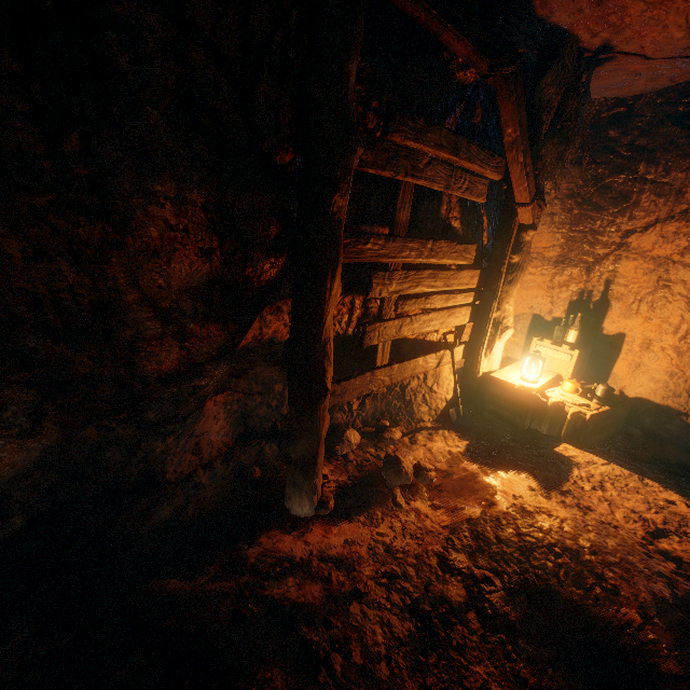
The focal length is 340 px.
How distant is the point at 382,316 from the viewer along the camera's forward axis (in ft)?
11.4

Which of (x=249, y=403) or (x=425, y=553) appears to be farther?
(x=249, y=403)

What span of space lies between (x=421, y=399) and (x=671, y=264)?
12.6ft

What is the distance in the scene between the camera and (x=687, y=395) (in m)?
4.57

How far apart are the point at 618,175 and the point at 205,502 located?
271 inches

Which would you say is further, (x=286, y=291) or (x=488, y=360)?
(x=488, y=360)

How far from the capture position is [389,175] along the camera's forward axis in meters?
2.88

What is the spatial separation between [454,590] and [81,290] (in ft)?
10.8

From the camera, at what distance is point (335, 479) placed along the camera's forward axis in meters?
3.56

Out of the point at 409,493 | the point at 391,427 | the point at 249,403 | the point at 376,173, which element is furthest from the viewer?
the point at 391,427

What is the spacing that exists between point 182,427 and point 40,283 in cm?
160

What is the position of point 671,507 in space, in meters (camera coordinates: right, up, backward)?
(3.20, -1.59, -3.39)

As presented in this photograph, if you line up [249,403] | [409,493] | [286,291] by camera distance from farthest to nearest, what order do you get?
1. [249,403]
2. [409,493]
3. [286,291]

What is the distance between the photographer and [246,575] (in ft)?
7.98

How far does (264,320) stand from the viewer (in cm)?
332

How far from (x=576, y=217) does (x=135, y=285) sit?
6240mm

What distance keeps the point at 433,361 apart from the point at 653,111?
4.55m

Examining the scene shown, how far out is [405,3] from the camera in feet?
7.64

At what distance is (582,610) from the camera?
2.42 meters

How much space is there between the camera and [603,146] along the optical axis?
16.9ft

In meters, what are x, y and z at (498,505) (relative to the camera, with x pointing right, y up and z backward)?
(1.44, -1.50, -3.22)

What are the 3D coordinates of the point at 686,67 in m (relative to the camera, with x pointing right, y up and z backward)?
(3.95, 3.21, -3.99)

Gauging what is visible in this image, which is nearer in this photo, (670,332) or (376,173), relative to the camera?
(376,173)
